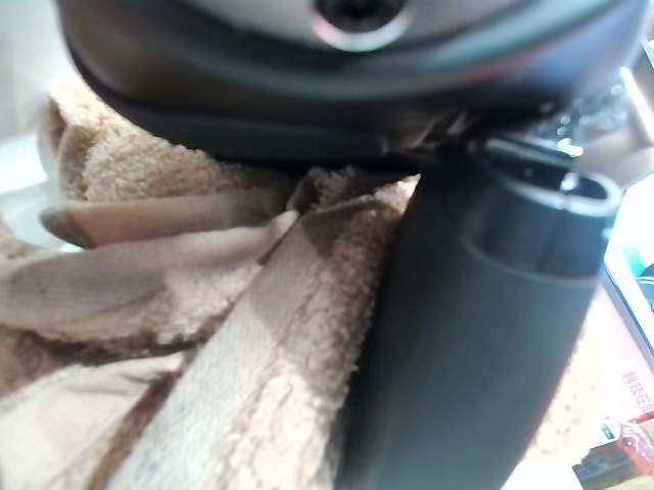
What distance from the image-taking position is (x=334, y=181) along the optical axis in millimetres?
72

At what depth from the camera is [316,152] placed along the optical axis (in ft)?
0.219

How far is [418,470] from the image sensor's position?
68mm

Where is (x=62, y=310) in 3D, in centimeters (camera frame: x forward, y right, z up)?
(6.9, -6.3, -1.2)

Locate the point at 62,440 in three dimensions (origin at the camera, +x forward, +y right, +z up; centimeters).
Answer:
(6.2, -5.7, -3.7)

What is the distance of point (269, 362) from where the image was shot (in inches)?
2.48

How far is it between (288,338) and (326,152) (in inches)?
1.58

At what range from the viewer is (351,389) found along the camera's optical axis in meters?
0.071

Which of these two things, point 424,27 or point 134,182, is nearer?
point 424,27

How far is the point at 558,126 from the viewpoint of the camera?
0.058 meters

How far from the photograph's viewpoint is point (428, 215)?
0.060m

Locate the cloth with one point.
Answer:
(204, 307)

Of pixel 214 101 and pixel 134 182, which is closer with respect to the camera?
pixel 214 101

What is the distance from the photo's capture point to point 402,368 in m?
0.064

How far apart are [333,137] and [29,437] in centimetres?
8.6

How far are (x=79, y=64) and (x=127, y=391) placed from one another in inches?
2.47
